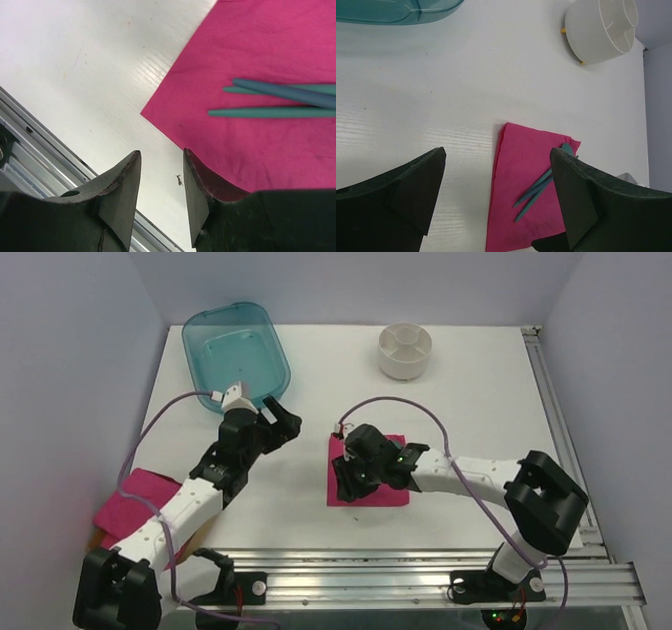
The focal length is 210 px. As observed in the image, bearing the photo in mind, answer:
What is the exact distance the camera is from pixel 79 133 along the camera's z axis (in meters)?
0.230

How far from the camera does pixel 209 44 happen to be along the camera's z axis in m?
0.157

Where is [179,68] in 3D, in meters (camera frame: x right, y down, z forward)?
(0.009, -0.049, 0.171)

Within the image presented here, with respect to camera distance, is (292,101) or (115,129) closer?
(292,101)

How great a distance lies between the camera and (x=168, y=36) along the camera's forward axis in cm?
16.6

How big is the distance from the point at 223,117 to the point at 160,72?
6.6cm

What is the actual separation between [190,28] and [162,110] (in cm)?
7.1

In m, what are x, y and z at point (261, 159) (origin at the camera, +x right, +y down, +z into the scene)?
(0.076, 0.026, 0.170)

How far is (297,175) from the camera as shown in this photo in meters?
0.164

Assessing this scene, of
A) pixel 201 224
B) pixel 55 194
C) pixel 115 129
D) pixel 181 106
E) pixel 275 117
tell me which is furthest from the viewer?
pixel 55 194

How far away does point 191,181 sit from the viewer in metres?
0.094

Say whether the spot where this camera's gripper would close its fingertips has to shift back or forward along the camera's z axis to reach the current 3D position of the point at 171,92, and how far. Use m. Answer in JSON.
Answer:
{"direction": "forward", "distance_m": 0.031}

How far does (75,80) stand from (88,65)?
0.023m

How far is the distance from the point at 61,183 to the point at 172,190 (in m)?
0.151

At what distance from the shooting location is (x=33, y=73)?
0.737 feet

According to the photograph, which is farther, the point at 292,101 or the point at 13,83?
the point at 13,83

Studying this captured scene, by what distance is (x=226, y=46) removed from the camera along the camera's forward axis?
0.504 feet

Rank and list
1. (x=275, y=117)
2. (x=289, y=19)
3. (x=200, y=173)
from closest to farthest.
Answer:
(x=200, y=173)
(x=289, y=19)
(x=275, y=117)

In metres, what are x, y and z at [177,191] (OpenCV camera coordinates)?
(0.009, 0.065, 0.210)

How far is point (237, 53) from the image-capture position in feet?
0.499

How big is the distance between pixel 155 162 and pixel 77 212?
162 mm

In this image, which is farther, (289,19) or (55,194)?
(55,194)

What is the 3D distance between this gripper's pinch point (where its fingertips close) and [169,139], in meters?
0.047

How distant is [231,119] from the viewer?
0.555ft

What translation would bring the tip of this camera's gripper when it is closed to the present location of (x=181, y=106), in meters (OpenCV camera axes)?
(0.016, -0.037, 0.032)

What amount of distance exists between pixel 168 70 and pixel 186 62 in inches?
0.66

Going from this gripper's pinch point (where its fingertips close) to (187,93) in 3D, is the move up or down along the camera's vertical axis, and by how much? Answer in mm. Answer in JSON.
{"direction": "up", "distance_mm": 48}
